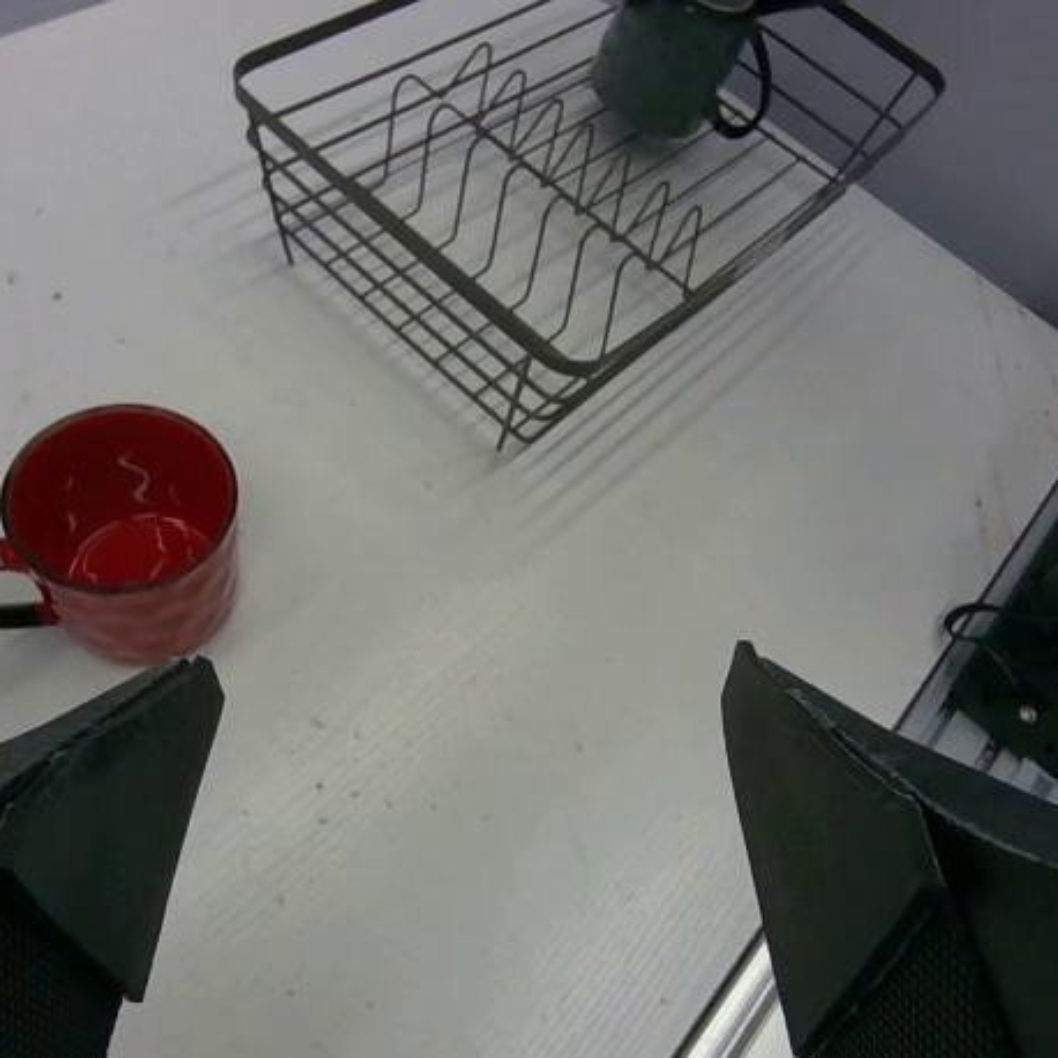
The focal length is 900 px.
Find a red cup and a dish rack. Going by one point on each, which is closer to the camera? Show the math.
Red cup: at (121, 495), depth ≈ 41.0 cm
Dish rack: at (527, 241), depth ≈ 58.7 cm
Compare the depths: 41.0 < 58.7
Answer: red cup
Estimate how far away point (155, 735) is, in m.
0.124
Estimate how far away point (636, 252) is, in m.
0.596
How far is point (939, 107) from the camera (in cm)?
68.4
